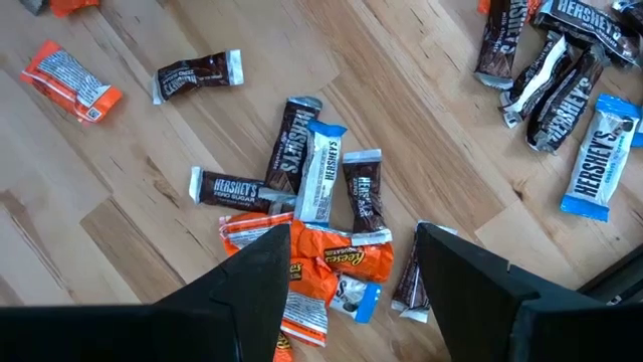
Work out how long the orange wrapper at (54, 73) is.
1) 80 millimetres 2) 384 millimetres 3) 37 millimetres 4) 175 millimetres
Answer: 1
